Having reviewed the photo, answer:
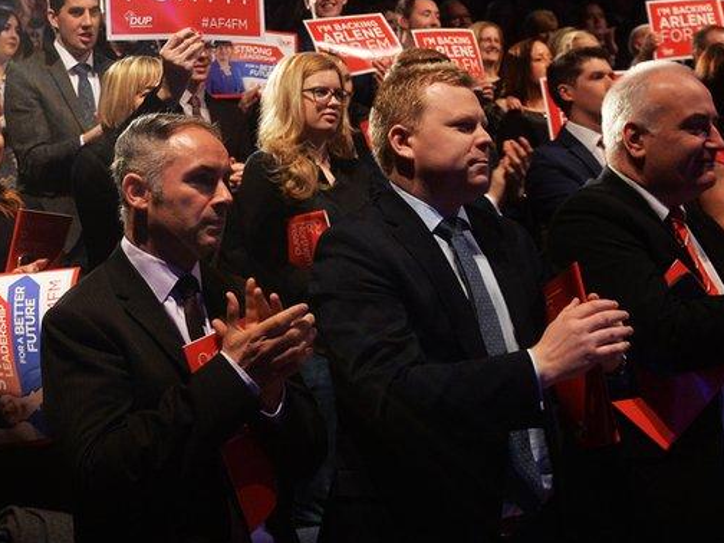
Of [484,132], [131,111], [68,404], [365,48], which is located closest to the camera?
[68,404]

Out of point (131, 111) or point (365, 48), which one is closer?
point (131, 111)

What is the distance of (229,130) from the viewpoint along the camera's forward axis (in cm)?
591

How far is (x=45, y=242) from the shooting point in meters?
3.93

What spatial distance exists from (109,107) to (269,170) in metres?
0.68

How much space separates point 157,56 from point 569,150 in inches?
65.9

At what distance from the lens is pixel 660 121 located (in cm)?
357

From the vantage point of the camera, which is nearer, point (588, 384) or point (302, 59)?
point (588, 384)

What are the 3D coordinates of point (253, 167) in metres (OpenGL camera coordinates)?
(-0.42, 0.40, -4.89)

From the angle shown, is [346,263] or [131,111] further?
[131,111]

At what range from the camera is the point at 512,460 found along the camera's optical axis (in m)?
3.12

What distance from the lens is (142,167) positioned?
2.95m

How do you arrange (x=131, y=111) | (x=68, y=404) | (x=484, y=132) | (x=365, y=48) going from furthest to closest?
(x=365, y=48), (x=131, y=111), (x=484, y=132), (x=68, y=404)

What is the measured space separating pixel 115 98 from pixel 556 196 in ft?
5.73

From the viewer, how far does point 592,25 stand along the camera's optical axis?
1047 centimetres

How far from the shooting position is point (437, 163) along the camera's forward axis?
325 cm

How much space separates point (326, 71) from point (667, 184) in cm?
200

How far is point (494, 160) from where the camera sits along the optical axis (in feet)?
19.1

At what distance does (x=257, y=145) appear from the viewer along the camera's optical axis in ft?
18.0

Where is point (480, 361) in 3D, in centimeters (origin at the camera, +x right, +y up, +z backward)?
(26, -20, -290)

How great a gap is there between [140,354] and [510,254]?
42.9 inches

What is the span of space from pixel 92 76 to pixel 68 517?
2883 millimetres

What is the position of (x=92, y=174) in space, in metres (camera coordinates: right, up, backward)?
(-0.98, 0.35, -4.60)
